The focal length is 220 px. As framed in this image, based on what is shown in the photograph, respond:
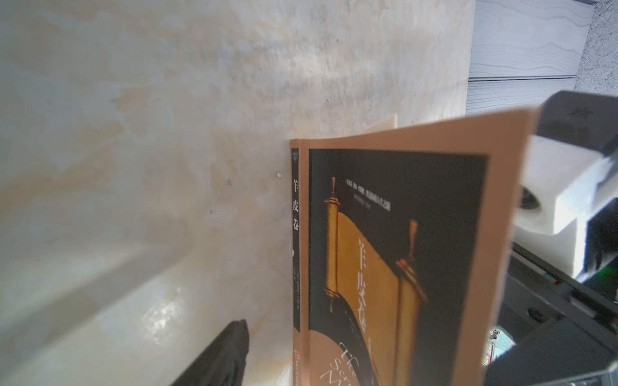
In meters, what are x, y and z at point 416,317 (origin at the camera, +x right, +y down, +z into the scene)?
(0.032, 0.034, 0.066)

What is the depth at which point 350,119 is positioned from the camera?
0.663ft

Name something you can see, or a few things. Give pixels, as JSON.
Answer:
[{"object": "raised orange-brown cover", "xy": [505, 200]}]

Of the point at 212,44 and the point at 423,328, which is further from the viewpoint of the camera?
the point at 212,44

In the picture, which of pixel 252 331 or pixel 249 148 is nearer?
pixel 249 148

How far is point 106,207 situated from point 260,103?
89 millimetres

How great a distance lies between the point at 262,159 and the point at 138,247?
76mm

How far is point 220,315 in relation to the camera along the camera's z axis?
13.3 cm

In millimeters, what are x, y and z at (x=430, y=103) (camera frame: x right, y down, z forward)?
(204, -152, 370)

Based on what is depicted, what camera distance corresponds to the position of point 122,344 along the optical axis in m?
0.097

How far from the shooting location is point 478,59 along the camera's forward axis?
1.847 ft

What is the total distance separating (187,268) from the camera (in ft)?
0.374

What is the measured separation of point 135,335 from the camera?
0.100 meters

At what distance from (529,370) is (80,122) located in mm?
209

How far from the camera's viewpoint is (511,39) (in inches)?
20.96

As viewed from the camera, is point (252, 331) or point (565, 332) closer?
point (565, 332)

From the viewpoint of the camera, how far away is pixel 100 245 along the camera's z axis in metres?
0.087

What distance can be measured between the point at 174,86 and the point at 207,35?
0.030 meters
